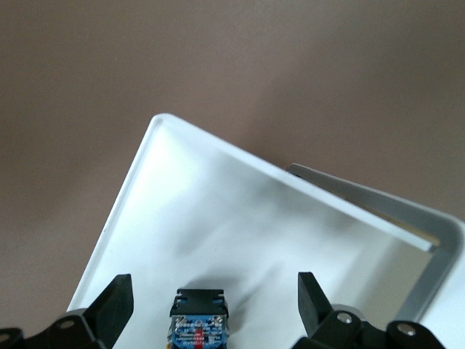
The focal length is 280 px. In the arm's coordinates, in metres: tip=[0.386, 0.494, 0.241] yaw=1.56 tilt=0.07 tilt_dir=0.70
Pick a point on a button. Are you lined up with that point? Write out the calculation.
Button: at (198, 324)
Spot straight below the gripper: (216, 256)
Offset right in the picture ≈ -0.012 m
Offset up in the picture ≈ -0.035 m
Picture right, in the arm's axes = (cos(yaw), sin(yaw)) = (cos(1.56), sin(1.56)) = (0.011, 1.000)
Picture up, in the arm's axes = (-sin(yaw), cos(yaw)) = (-1.000, 0.011)
Move = offset right × picture right + offset up × picture up = -0.012 × (0.011, 1.000) + (-0.035) × (-1.000, 0.011) = (0.035, -0.012) m
Goal = tip + move = (0.386, 0.494) + (0.035, -0.012) = (0.421, 0.482) m
Distance to move = √(0.035² + (-0.012)²) = 0.037 m
Lined up (within 0.02 m)? 0.037 ≥ 0.02, so no
